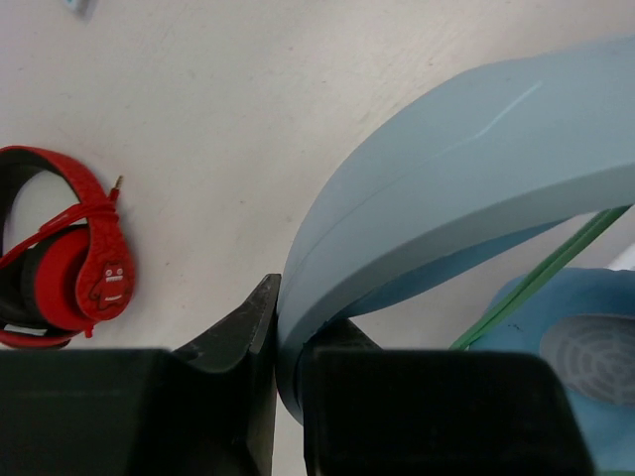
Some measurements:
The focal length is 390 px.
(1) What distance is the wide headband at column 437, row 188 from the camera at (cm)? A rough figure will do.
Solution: roughly 7 cm
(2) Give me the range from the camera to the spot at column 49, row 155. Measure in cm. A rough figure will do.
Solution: roughly 33 cm
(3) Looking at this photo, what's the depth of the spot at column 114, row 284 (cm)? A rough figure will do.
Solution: roughly 32 cm
